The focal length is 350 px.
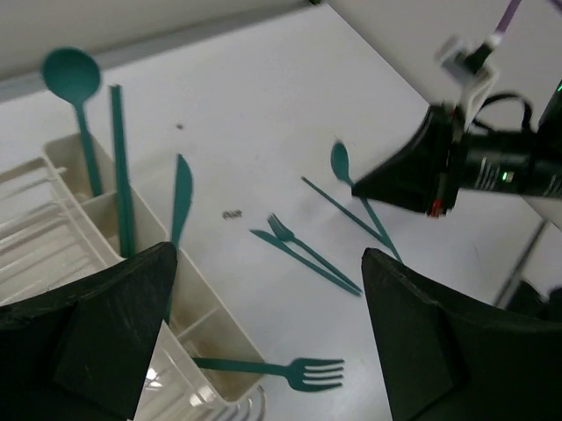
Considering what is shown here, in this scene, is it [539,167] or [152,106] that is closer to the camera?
[539,167]

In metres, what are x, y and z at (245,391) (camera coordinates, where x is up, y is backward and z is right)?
(-0.130, -0.250, -0.026)

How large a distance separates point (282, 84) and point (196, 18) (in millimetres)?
206

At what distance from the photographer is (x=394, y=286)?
4.21 inches

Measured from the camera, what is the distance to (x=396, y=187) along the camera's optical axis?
14.14 inches

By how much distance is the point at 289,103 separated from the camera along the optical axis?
0.641 metres

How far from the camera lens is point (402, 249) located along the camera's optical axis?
57.6 cm

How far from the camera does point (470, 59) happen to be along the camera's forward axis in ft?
0.919

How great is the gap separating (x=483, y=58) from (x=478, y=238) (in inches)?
17.87

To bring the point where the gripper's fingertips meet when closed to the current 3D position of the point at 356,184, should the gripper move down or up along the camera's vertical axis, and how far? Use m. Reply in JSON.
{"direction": "up", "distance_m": 0.049}

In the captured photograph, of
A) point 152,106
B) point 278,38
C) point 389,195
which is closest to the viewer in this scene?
point 389,195

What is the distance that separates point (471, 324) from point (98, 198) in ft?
0.938

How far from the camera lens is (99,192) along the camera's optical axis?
0.327m

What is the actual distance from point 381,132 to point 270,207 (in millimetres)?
304

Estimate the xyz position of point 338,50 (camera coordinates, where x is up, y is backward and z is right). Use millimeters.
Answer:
(362, -761, 127)

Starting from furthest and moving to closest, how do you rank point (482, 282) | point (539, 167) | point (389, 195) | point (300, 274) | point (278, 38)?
point (278, 38)
point (482, 282)
point (300, 274)
point (389, 195)
point (539, 167)

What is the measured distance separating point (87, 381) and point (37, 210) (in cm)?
41.6

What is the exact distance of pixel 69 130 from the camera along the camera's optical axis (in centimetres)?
48.3

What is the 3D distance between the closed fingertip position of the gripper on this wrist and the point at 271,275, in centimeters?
34.2

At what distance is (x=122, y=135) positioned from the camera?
269 millimetres

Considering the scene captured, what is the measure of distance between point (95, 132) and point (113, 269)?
460mm

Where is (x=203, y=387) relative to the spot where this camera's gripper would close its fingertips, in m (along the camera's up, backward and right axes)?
(-0.111, -0.103, -0.051)

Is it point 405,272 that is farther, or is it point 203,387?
point 203,387

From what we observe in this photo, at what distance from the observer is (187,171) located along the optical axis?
0.835 ft

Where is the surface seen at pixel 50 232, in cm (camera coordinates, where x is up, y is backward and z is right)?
(-2.2, -40.0, -27.0)

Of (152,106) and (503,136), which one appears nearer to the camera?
(503,136)

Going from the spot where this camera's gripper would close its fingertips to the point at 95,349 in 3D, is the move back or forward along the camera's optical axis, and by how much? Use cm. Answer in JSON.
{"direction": "back", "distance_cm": 6.2}
